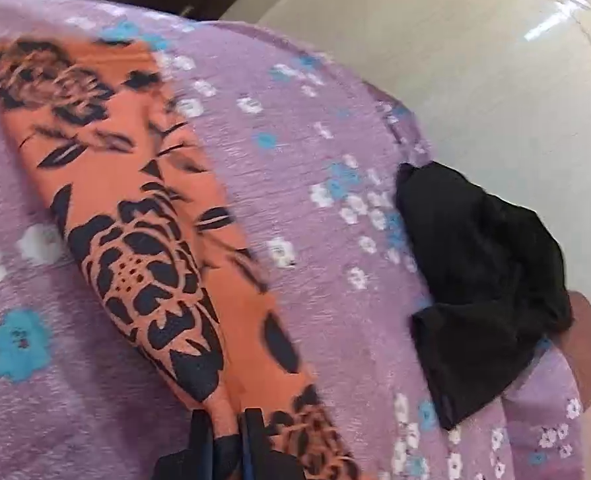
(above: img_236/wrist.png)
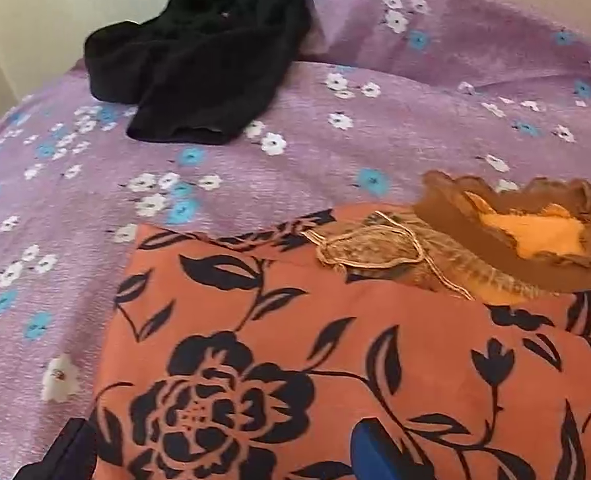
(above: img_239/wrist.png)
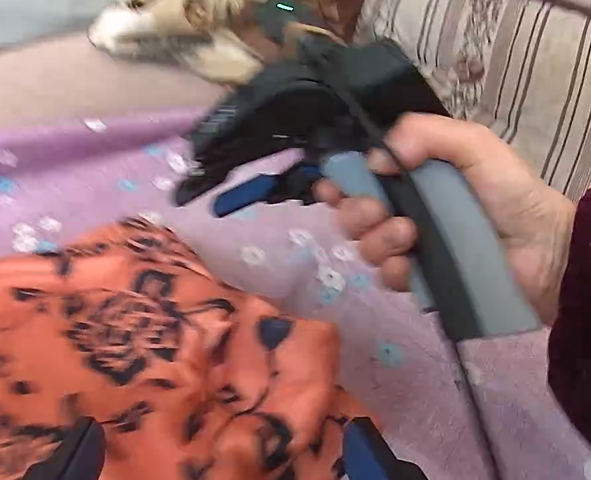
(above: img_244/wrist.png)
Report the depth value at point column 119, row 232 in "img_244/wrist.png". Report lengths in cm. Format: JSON {"estimate_cm": 29.7}
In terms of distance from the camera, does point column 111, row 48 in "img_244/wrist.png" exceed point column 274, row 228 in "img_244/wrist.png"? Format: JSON {"estimate": true}
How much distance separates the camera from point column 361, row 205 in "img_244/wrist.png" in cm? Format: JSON {"estimate_cm": 18.2}
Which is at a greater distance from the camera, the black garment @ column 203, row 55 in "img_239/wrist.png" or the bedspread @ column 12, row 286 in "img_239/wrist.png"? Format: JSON {"estimate": "black garment"}
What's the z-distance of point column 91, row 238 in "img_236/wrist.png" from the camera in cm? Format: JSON {"estimate_cm": 14.1}
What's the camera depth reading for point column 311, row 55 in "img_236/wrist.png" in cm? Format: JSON {"estimate_cm": 52.8}
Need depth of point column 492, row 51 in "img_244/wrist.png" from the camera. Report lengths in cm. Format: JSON {"estimate_cm": 50.1}
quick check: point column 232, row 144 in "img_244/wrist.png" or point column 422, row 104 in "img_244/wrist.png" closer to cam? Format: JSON {"estimate": "point column 422, row 104 in \"img_244/wrist.png\""}
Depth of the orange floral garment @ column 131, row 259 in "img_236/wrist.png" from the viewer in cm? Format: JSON {"estimate_cm": 13.9}
